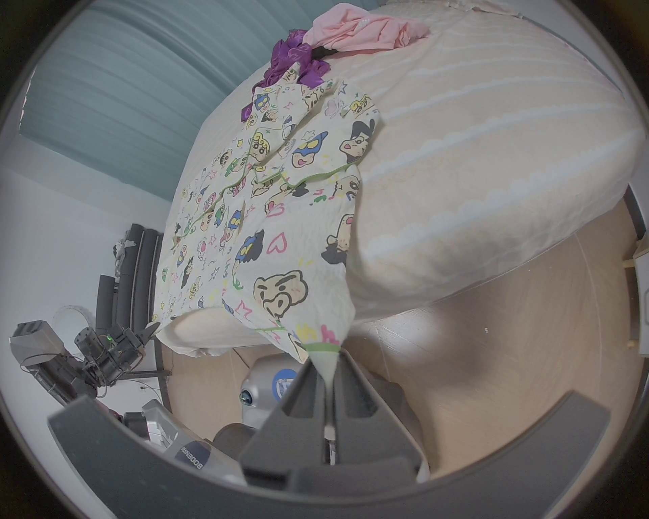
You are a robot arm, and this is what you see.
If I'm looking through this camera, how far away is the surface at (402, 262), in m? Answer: 0.147 meters from the camera.
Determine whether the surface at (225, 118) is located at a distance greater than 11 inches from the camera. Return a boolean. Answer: true
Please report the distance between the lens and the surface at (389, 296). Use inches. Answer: Looks like 6.7 inches.
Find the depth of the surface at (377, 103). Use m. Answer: Approximately 0.184 meters.
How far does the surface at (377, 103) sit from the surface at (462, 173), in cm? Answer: 15.9 centimeters or so.
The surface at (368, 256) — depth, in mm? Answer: That's 152 millimeters.
